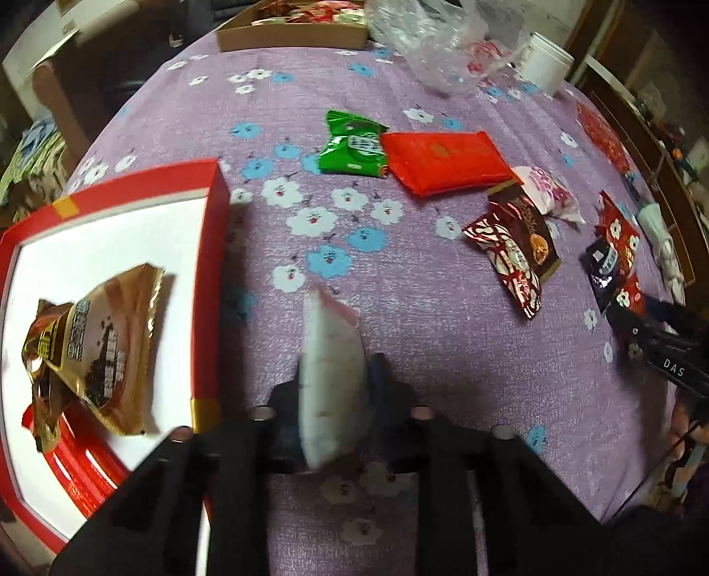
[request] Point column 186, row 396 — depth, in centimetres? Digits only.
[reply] 10.5
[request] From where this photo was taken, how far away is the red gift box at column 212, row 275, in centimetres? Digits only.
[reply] 11.6
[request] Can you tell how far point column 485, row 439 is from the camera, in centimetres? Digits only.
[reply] 6.6
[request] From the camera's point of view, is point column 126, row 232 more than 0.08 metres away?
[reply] Yep
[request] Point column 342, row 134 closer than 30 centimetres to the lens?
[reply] Yep
